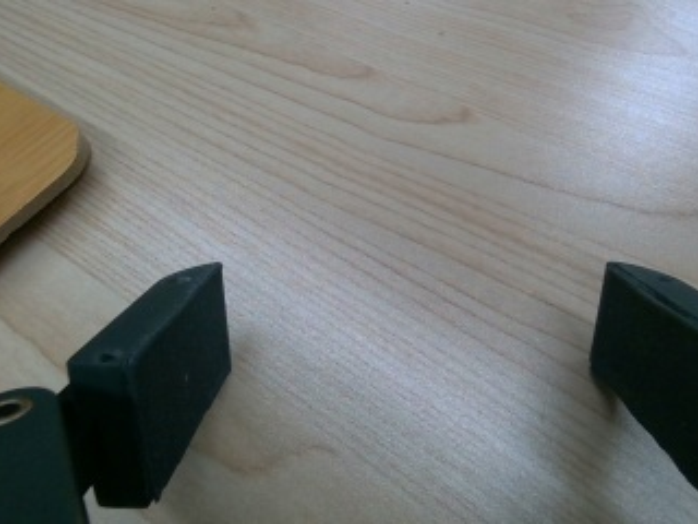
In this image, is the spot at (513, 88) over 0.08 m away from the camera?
yes

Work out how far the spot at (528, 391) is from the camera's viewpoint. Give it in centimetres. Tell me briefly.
From where the picture was taken, the spot at (528, 391) is about 9.5 cm away.

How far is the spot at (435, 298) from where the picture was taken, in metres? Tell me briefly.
The distance between the lens and the spot at (435, 298) is 0.106 m.

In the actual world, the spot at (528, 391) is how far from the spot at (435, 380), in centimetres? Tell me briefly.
The distance of the spot at (528, 391) from the spot at (435, 380) is about 1.9 cm.

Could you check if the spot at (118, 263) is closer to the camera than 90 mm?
no

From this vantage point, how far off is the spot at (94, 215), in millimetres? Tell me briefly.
The estimated depth of the spot at (94, 215) from the camera is 122 mm.

